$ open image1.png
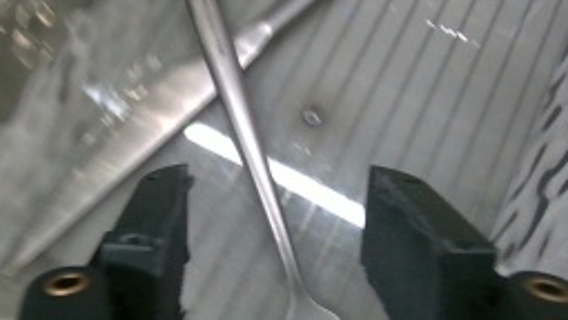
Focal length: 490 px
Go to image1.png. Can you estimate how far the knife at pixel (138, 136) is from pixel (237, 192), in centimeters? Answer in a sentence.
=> Measured point to point, pixel (237, 192) and the knife at pixel (138, 136) are 4.3 cm apart.
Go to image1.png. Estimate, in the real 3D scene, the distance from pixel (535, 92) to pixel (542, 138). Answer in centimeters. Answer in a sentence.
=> Measured in 3D, the distance from pixel (535, 92) to pixel (542, 138) is 2.7 cm.
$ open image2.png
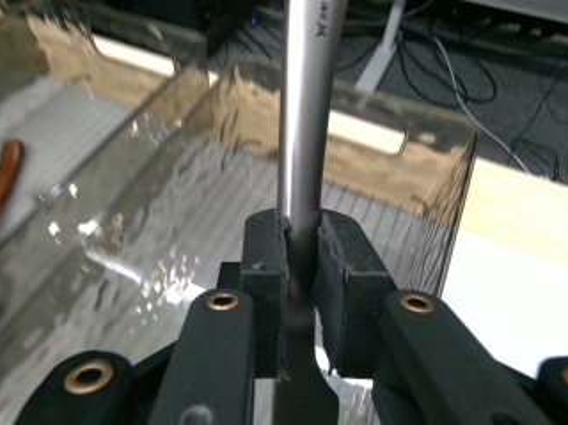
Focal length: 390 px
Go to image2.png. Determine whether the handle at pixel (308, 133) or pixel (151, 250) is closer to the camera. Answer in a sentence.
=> Between the handle at pixel (308, 133) and pixel (151, 250), the one that comes first in depth is the handle at pixel (308, 133).
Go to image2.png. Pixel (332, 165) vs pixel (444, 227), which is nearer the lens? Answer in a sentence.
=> When pixel (332, 165) and pixel (444, 227) are compared by distance to the camera, the closer is pixel (444, 227).
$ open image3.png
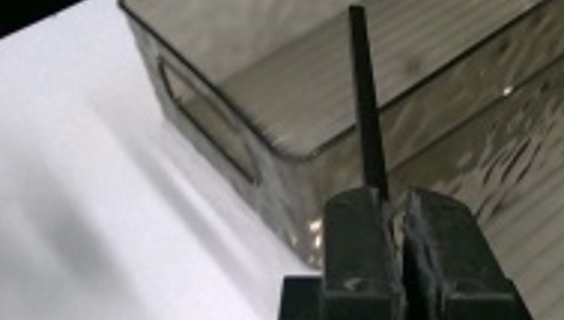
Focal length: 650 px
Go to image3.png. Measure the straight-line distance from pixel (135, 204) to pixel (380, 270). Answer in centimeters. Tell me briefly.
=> Straight-line distance, pixel (135, 204) to pixel (380, 270): 28.0 cm.
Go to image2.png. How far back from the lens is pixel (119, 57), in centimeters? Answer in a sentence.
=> The camera sees pixel (119, 57) at a depth of 30.8 cm.
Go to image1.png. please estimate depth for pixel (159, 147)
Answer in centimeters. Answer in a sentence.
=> Judging by eye, pixel (159, 147) is 17.8 cm from the camera.
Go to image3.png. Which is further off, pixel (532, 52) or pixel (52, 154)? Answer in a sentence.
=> Of the two, pixel (532, 52) and pixel (52, 154), the farther is pixel (52, 154).
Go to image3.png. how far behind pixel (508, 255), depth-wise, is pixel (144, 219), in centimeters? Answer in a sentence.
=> The difference in camera distance, pixel (144, 219) minus pixel (508, 255), is 5.4 cm.
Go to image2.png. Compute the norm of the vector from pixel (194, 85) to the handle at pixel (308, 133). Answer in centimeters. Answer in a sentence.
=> distance from pixel (194, 85) to the handle at pixel (308, 133) is roughly 21.2 cm
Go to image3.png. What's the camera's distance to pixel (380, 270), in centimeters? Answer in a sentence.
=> The distance between the lens and pixel (380, 270) is 7.8 cm.
